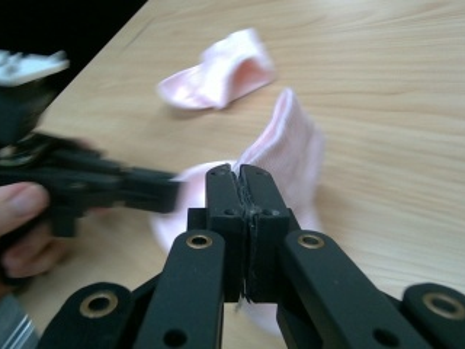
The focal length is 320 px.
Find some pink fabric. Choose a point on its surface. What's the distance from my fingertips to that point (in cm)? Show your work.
Where the fingertips would meet: pixel (235, 192), depth ≈ 11.2 cm
Pink fabric: pixel (234, 69), depth ≈ 26.8 cm
Forward = object depth − fingertip depth = 26.8 − 11.2 = 15.6 cm
Right of the fingertips ≈ 1.2 cm
Down from the fingertips ≈ -9.6 cm
Distance = √(forward² + right² + down²) = √(15.6² + 1.2² + (-9.6)²) = 18.4 cm
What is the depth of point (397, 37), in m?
0.236
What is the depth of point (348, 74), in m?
0.237
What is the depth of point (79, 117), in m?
0.413
